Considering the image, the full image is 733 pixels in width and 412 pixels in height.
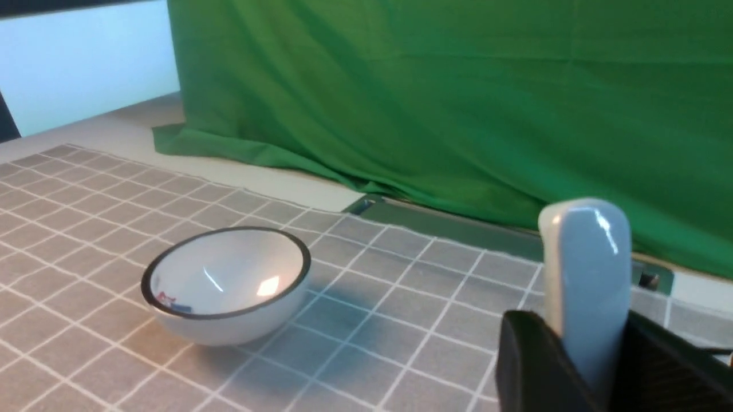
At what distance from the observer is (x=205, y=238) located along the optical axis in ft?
1.301

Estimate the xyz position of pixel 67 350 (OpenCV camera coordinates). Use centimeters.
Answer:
(-21.7, 9.5, 36.6)

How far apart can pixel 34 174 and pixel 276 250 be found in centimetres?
43.4

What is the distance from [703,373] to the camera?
8.6 cm

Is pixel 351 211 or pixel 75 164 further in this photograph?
pixel 75 164

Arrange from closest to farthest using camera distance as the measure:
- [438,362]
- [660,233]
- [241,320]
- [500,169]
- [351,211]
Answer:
[241,320] < [438,362] < [660,233] < [500,169] < [351,211]

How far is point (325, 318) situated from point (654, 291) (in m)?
0.256

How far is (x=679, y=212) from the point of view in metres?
0.428

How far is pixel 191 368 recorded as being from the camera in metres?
0.348

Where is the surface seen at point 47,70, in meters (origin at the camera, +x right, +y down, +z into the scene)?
(-0.889, -0.392, 1.409)

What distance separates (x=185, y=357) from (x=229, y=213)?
0.209 metres

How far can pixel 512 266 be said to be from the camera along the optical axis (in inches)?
17.38

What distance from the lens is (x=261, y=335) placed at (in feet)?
1.096

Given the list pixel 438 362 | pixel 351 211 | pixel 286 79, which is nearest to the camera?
pixel 438 362

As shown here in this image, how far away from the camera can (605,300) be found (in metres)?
0.109

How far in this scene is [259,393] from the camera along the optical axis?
0.327m

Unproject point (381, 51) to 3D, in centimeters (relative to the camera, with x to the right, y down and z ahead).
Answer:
(0.5, -16.3, 51.8)

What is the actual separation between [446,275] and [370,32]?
0.255 meters

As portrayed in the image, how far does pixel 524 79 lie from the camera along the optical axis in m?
0.454

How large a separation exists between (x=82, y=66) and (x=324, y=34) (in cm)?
123.9

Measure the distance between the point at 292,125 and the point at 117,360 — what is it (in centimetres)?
34.4

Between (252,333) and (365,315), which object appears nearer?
(252,333)

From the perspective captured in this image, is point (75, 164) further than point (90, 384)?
Yes
